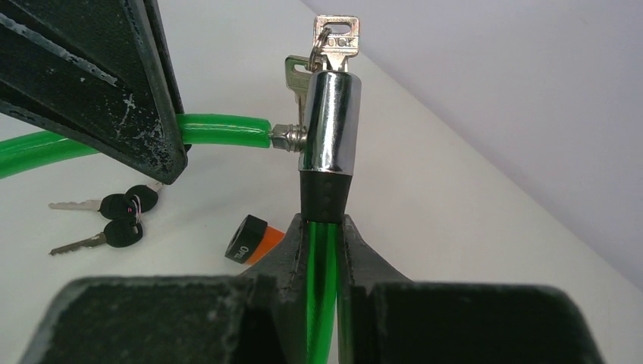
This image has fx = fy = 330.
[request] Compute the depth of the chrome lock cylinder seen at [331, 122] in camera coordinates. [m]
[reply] 0.121m
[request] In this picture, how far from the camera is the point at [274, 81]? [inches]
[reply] 17.6in
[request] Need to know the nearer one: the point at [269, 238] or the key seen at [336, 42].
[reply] the key seen at [336, 42]
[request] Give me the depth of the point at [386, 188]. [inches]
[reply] 15.8in
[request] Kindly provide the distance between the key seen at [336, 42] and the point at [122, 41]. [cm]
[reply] 7.1cm
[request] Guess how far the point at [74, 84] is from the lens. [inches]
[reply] 3.9in
